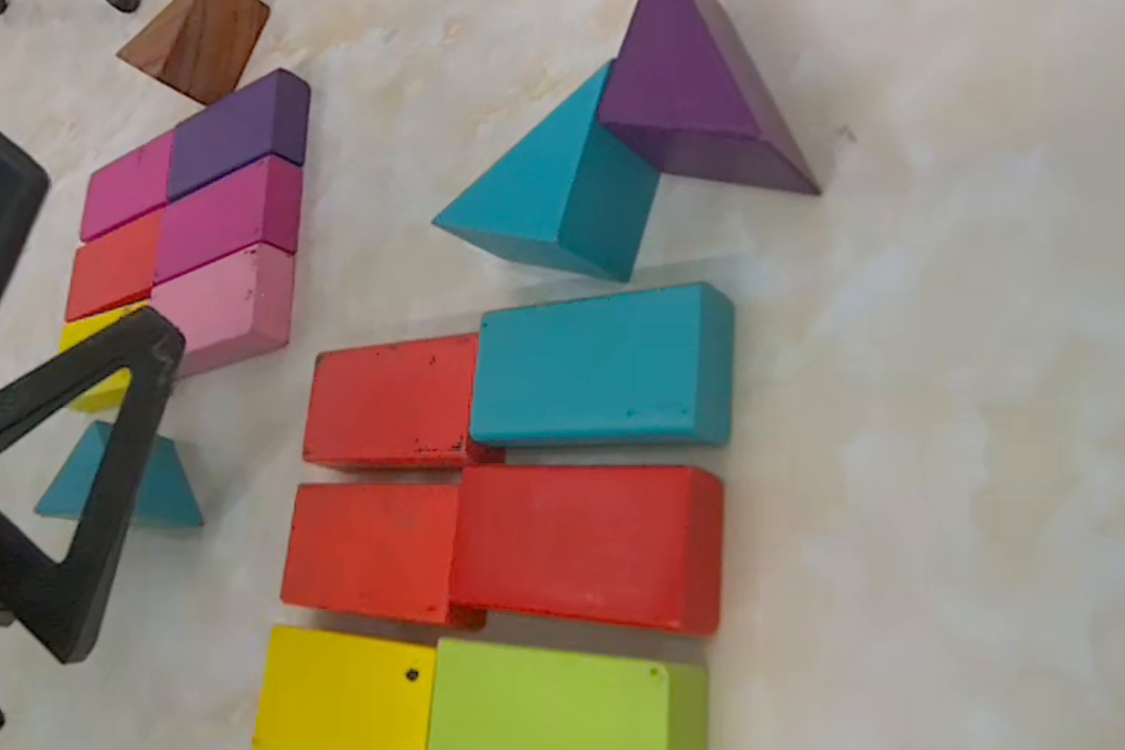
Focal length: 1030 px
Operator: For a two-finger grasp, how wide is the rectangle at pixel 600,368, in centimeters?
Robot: About 3.0 centimeters.
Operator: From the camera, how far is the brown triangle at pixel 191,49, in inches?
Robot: About 14.7 inches.
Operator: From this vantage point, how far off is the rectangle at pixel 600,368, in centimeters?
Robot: About 22.6 centimeters.
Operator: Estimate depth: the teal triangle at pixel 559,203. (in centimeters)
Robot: About 22.8 centimeters.
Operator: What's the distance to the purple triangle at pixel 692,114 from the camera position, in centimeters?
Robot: About 21.1 centimeters.
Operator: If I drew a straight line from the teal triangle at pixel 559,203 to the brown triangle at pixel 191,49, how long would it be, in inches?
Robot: About 7.9 inches.
